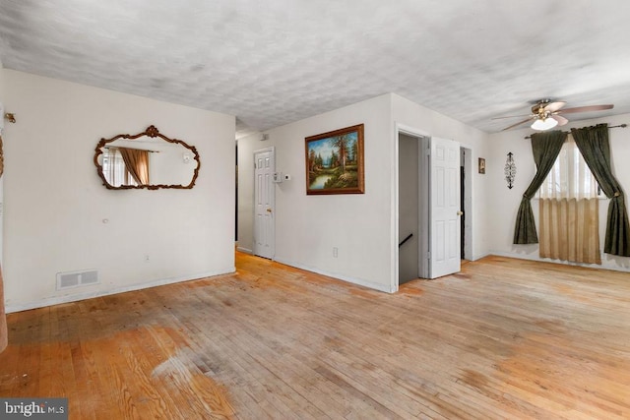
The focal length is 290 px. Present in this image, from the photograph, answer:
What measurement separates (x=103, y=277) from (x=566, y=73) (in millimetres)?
5861

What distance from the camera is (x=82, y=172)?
3486 mm

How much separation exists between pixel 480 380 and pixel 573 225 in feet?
16.1

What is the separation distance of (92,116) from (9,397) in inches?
119

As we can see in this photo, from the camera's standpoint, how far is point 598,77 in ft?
10.6

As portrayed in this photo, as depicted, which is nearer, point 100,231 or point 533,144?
point 100,231

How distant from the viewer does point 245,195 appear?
6.50m

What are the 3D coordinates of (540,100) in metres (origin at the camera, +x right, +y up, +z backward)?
(3.09, 1.50, -3.98)

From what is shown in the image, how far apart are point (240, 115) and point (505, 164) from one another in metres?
5.40

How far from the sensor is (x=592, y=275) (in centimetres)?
458

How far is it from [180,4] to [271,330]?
106 inches

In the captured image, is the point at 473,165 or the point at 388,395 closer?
the point at 388,395

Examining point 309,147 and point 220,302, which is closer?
point 220,302

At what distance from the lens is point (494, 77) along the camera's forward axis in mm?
3236

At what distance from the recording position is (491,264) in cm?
546

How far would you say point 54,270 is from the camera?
332 cm

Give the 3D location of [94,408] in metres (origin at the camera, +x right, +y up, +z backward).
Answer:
(-1.26, -1.13, -1.65)

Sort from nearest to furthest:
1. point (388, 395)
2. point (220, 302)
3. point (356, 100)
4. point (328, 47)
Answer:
point (388, 395)
point (328, 47)
point (220, 302)
point (356, 100)

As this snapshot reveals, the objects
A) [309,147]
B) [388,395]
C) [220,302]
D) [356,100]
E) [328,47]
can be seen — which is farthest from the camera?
[309,147]

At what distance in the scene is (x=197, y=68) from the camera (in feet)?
9.96

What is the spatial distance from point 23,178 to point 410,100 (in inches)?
186

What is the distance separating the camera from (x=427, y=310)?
10.5ft

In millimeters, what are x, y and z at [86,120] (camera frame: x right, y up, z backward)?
(-2750, 1076, -3492)
